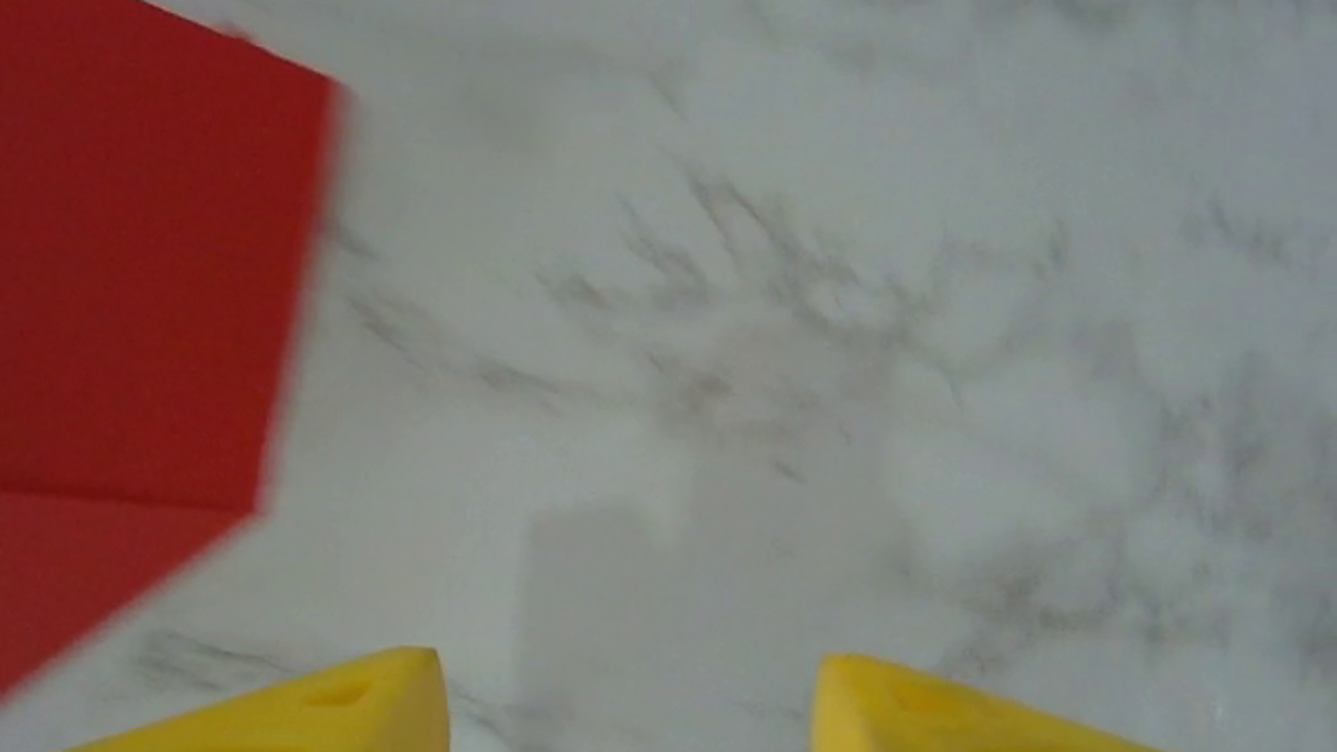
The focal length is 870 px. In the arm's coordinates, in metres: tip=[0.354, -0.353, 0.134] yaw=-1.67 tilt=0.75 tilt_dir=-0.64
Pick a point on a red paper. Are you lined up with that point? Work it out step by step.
Red paper: at (119, 161)
Going straight down, the gripper lands at: (411, 599)
Error right in the image ≈ -0.067 m
Error up in the image ≈ 0.095 m
Image right, in the arm's axes = (cos(yaw), sin(yaw)) = (cos(-1.67), sin(-1.67)) = (-0.099, -0.995)
Image up, in the arm's axes = (-sin(yaw), cos(yaw)) = (0.995, -0.099)
Move = error right × image right + error up × image up = -0.067 × (-0.099, -0.995) + 0.095 × (0.995, -0.099) = (0.101, 0.057) m
Target = tip + move = (0.354, -0.353) + (0.101, 0.057) = (0.455, -0.296) m
Distance to move = √(0.101² + 0.057²) = 0.116 m
Lined up (within 0.02 m)? 0.116 ≥ 0.02, so no
